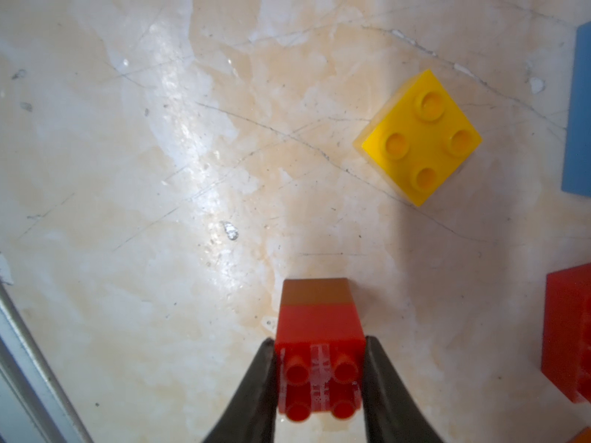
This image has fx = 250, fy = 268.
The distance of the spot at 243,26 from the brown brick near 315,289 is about 4.0 inches.
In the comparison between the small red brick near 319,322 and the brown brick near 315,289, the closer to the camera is the small red brick.
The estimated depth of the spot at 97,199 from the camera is 4.5 inches.
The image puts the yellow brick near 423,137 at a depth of 3.3 inches.
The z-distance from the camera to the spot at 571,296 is 4.3 inches.
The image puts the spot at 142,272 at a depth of 4.9 inches.
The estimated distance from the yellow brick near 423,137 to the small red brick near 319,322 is 2.8 inches.
